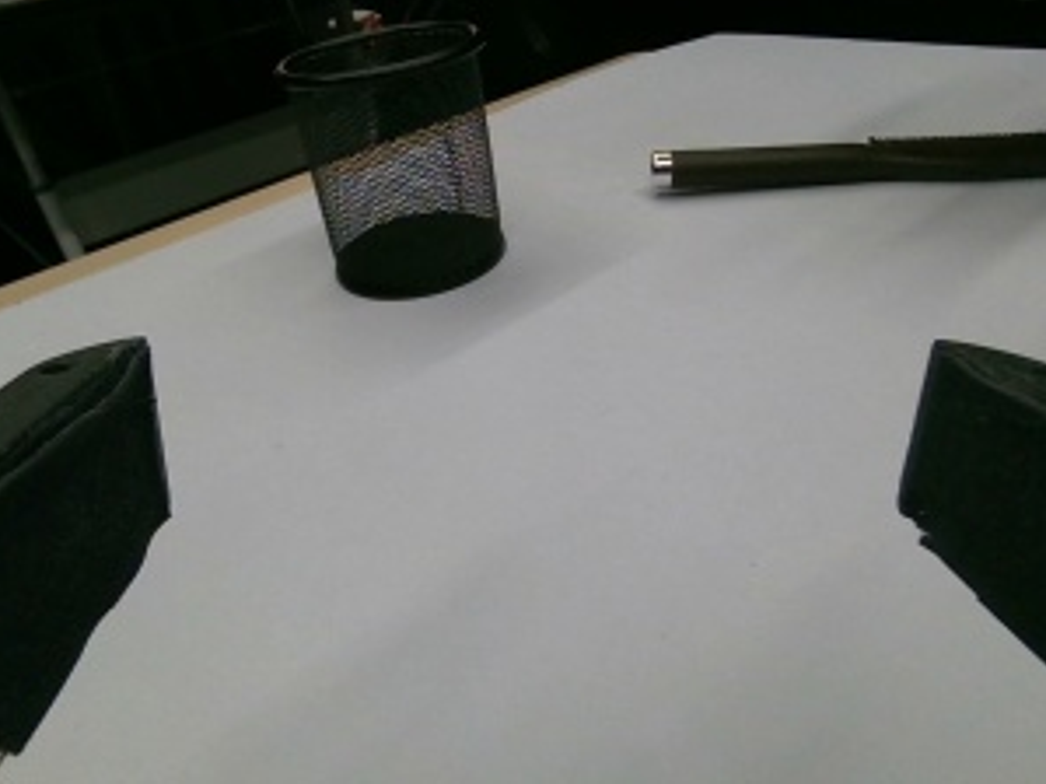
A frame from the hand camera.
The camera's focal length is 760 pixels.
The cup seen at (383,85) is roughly 7.7 centimeters across.
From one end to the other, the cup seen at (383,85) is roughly 12.0 centimeters.
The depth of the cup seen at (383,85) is 29.6 centimeters.
